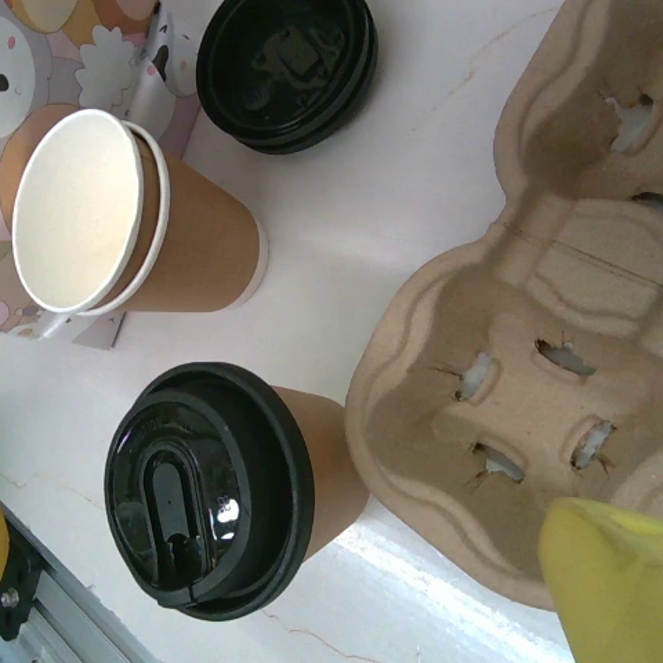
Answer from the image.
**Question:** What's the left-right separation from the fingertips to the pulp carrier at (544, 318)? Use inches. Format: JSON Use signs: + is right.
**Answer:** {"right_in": 3.7}

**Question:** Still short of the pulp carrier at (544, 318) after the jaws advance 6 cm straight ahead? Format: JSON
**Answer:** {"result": true}

